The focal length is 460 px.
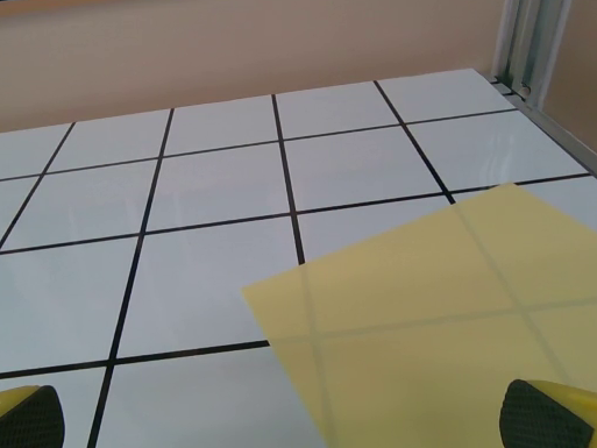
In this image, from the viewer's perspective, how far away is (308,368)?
208 mm

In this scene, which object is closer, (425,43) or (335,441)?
(335,441)

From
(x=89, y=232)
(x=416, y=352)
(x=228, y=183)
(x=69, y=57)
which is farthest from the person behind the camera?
(x=69, y=57)

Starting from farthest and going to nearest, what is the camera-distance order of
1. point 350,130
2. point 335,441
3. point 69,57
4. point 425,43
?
point 425,43
point 69,57
point 350,130
point 335,441

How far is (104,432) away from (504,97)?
39.5 centimetres

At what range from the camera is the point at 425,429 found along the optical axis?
0.182 metres

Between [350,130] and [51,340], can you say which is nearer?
[51,340]

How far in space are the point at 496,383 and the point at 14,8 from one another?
1.534 feet

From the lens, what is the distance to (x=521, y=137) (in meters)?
0.351

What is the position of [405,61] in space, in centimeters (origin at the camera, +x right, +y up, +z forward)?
(10.6, 16.2, 46.9)

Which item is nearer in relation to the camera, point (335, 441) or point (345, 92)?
point (335, 441)

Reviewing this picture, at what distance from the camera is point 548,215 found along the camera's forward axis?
0.280 m

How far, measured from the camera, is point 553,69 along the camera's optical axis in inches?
16.91

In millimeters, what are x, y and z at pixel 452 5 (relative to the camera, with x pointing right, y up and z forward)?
(144, 205, 444)

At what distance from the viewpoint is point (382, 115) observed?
15.66 inches

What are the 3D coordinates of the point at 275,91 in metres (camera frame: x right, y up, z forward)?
(-0.024, 0.134, 0.469)

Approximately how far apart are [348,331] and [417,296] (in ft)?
0.138

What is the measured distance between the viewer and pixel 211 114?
0.430 meters

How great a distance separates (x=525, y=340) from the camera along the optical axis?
0.212m

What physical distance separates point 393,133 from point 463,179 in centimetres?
7.9

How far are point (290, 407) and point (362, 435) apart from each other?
32 millimetres

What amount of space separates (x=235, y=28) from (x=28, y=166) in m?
0.224

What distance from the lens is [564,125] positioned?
0.407 m
